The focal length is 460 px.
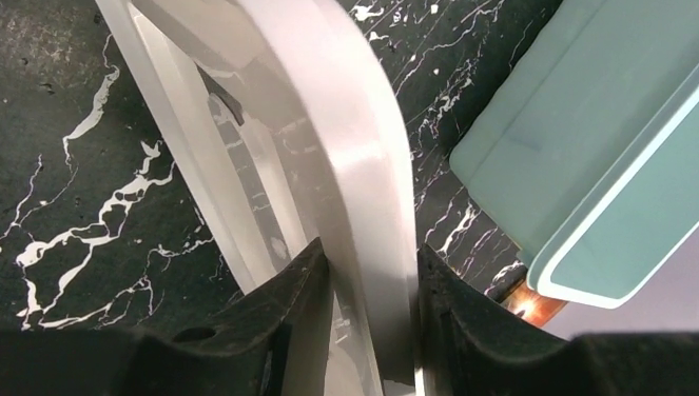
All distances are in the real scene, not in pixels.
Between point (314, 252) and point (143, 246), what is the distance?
232 mm

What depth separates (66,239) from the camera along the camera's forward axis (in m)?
0.290

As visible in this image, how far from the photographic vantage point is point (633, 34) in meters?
0.296

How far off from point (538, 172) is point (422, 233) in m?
0.161

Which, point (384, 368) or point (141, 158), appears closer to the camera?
point (384, 368)

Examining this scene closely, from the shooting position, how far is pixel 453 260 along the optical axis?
520 mm

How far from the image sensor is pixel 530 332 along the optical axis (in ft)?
0.219

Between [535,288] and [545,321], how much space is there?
1.619 feet

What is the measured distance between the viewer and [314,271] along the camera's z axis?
0.368 ft

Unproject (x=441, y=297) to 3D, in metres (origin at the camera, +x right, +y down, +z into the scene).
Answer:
(0.019, 0.020, 0.093)

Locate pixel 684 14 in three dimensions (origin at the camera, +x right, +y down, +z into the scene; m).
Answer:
(0.214, -0.117, 0.272)

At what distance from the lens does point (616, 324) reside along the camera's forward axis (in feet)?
2.377

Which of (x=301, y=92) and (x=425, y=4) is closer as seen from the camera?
(x=301, y=92)

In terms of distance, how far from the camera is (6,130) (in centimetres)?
24.0

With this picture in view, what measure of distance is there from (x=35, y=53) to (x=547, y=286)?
0.331 meters

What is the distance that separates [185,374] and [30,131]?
256 mm

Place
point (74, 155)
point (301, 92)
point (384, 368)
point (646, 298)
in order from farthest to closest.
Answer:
point (646, 298) > point (74, 155) > point (384, 368) > point (301, 92)

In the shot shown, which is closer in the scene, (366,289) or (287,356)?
(287,356)

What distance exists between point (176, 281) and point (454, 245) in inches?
11.43

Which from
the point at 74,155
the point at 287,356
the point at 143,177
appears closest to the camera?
the point at 287,356

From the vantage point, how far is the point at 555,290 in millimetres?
327

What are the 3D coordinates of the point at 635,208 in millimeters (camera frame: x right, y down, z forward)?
(288, 10, 438)

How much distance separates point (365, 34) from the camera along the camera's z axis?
29.7 centimetres
